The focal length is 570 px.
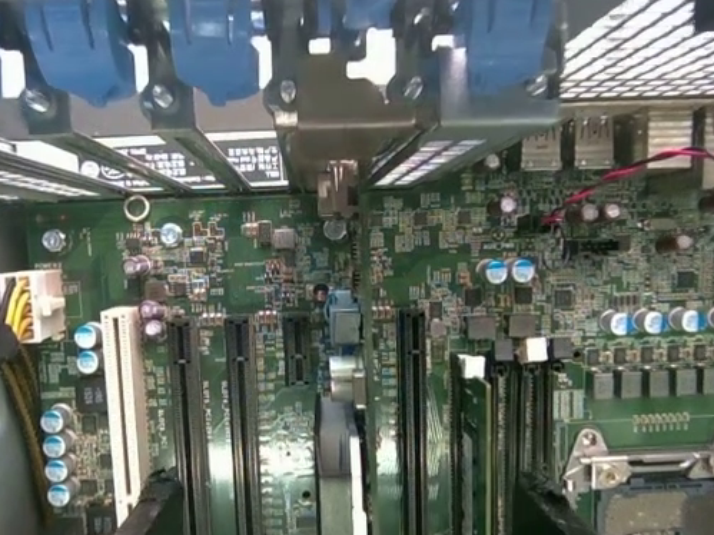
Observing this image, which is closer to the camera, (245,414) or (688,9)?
(688,9)

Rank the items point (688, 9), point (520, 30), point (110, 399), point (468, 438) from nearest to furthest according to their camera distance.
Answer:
point (520, 30) → point (688, 9) → point (110, 399) → point (468, 438)

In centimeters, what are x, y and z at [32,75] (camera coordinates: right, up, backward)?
(-5.1, 3.1, -8.7)

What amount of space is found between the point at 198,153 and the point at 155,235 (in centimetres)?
9.0

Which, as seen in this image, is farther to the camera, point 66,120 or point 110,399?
point 110,399

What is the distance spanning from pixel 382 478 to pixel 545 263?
9.9cm

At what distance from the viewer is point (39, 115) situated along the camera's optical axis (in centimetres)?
8.9

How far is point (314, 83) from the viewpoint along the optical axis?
0.306 feet

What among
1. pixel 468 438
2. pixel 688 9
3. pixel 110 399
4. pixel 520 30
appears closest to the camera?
pixel 520 30

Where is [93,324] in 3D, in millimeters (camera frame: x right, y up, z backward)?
(-94, -20, -194)

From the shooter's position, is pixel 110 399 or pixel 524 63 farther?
pixel 110 399

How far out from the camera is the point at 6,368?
0.591 feet

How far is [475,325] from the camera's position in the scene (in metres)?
0.21

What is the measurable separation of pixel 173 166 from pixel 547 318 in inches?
5.62

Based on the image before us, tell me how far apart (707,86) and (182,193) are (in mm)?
163

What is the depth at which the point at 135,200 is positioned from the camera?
0.640 ft

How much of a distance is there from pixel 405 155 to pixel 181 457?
0.14 metres

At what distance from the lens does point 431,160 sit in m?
0.14

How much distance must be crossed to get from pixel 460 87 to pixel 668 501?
19.8 cm

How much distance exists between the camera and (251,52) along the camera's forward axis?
82mm

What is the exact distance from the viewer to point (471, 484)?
20.9cm

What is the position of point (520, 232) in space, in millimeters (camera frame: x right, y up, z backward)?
(59, 12, -209)

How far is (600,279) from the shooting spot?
0.699 feet
